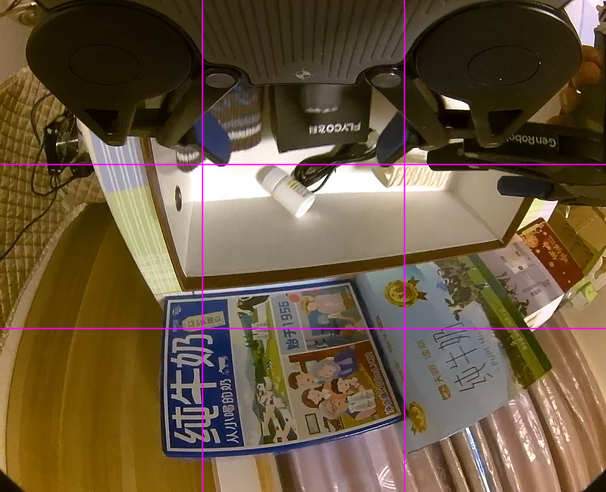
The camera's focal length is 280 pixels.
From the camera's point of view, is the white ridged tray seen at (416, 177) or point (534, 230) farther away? Point (534, 230).
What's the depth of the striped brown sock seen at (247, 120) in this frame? About 21.6 cm.
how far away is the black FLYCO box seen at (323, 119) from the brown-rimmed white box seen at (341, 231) About 10.4 cm.
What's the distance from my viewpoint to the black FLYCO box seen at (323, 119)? About 21.2 cm.
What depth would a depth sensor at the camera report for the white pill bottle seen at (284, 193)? About 26.0 cm.
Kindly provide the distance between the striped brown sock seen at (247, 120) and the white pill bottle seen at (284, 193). About 7.6 cm.
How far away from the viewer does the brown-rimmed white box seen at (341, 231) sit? About 26.3 cm.
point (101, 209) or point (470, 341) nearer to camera Point (470, 341).
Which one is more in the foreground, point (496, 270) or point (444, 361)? Point (444, 361).
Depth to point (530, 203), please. About 23.4 cm.
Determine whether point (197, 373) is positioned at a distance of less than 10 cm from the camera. No.
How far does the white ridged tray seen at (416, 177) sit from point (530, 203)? About 13.7 cm.
